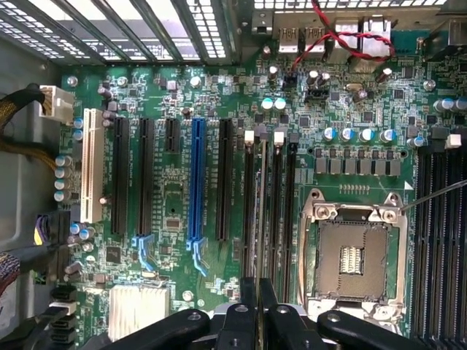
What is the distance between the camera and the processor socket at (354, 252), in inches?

8.3 in.

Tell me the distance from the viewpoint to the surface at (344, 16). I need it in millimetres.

180 mm.

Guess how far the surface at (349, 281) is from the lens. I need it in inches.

8.3 in.

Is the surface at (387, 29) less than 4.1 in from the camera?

No.

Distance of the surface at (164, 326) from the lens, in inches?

3.4 in.

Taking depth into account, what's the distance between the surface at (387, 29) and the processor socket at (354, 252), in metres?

0.152 m.

